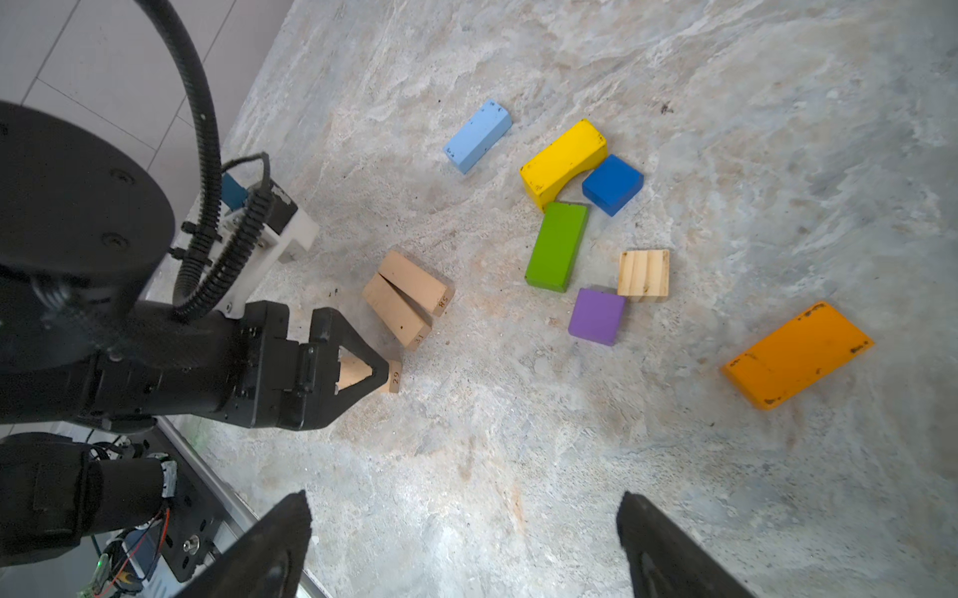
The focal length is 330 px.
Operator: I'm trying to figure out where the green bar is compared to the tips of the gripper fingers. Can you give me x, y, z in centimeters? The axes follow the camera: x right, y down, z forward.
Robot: (7.7, -11.8, 15.4)
